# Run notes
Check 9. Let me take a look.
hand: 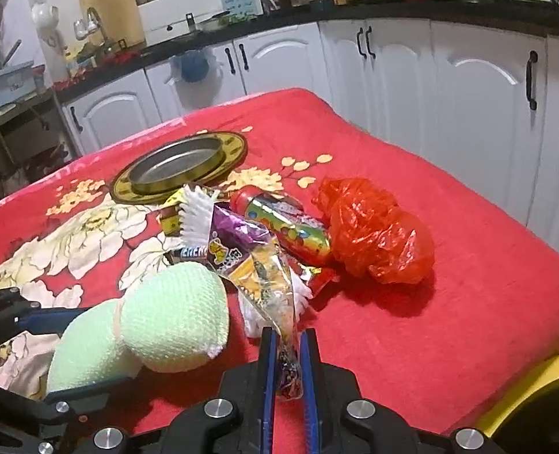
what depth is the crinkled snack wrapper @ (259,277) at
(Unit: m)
About 0.13 meters.
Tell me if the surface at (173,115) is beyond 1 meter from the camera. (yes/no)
Yes.
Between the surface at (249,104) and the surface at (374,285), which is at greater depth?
The surface at (249,104).
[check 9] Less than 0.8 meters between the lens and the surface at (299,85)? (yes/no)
No.
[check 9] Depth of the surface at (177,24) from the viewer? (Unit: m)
About 1.76 meters.
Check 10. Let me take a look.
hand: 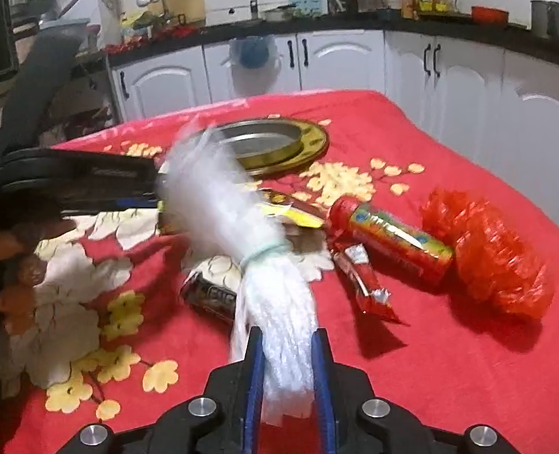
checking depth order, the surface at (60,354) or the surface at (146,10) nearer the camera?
The surface at (60,354).
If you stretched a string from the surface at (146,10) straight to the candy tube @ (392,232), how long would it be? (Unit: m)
About 1.89 meters.
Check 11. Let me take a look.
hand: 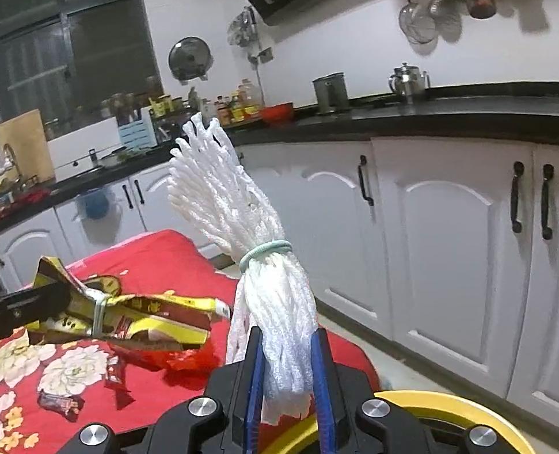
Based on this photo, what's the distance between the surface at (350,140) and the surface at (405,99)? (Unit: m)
About 0.44 meters.
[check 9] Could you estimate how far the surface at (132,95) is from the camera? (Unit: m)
About 1.42 meters.
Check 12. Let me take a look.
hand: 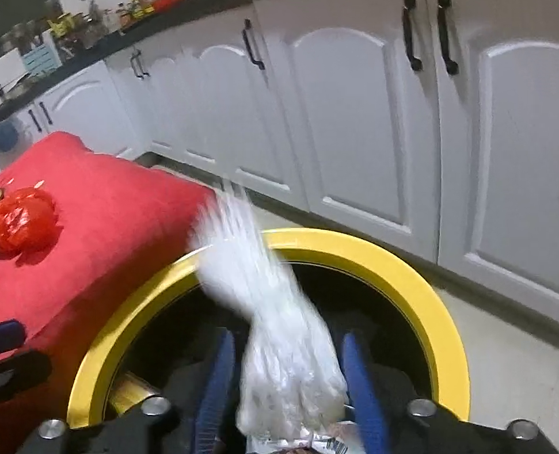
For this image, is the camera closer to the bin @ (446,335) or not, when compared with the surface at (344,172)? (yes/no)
Yes.
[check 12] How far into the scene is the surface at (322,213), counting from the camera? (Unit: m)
About 0.94 meters.
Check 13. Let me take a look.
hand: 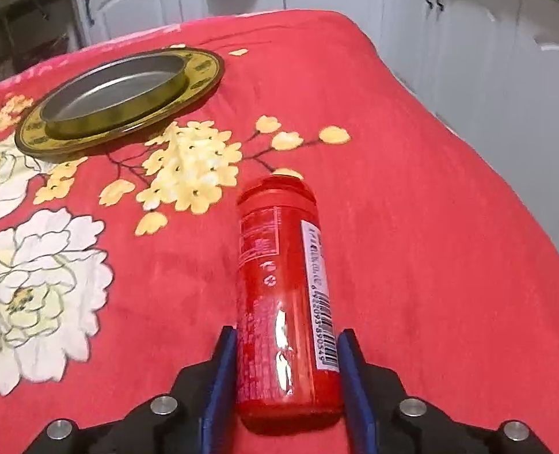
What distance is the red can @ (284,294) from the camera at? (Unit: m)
About 0.11 meters.
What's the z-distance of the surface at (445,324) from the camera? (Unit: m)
About 0.12 meters.
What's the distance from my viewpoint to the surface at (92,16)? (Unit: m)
About 1.11 meters.
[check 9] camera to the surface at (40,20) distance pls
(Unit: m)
About 1.30 meters.
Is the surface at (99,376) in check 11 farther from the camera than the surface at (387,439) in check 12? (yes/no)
Yes.
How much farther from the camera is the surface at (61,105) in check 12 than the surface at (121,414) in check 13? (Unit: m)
1.30 meters.
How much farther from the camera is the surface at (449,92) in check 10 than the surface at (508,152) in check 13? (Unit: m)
0.35 meters.
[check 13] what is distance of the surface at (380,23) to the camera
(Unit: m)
About 1.26 meters.
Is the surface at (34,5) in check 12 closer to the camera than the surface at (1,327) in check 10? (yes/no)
No.
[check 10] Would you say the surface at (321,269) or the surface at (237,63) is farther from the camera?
The surface at (237,63).
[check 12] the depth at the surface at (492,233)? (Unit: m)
About 0.56 meters.
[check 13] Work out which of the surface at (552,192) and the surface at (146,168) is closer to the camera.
The surface at (146,168).
